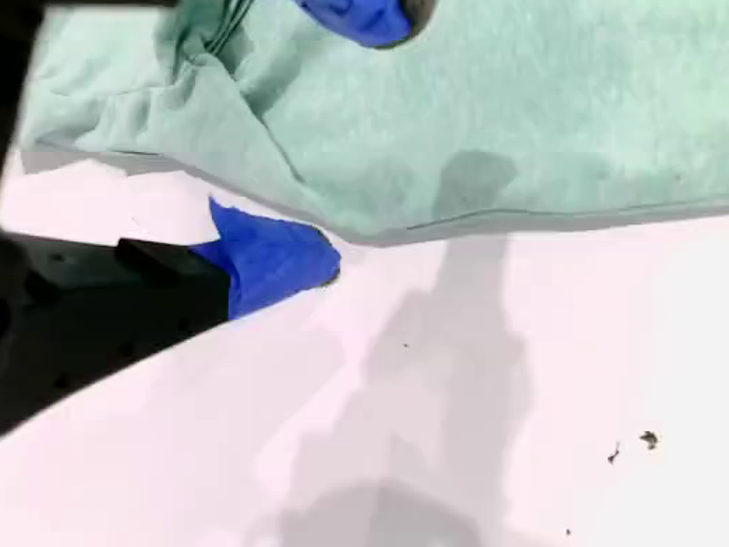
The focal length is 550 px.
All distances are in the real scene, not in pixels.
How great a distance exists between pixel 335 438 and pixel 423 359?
0.032 metres

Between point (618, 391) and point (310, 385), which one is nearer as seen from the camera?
point (618, 391)

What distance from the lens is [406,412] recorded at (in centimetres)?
13.1

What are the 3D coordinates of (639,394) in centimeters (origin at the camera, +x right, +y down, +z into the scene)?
(5.2, 2.3, 10.4)

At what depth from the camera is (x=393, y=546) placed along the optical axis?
122mm

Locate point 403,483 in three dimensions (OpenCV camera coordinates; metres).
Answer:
(0.009, 0.049, 0.126)

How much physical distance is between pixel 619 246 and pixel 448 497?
0.065m

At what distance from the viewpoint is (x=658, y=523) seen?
0.095 meters

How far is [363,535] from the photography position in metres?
0.127

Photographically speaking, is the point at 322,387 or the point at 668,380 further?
the point at 322,387

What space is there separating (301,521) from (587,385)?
79mm

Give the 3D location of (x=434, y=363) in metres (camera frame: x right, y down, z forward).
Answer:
(0.017, 0.021, 0.130)

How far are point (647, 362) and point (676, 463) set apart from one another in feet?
0.062

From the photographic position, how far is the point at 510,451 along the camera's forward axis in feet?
0.374

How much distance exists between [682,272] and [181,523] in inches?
5.90

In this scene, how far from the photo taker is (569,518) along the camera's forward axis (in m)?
0.104

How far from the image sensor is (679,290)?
0.105m

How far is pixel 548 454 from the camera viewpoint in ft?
0.359

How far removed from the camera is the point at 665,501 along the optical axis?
96 mm

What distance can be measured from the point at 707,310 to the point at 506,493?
0.052 m
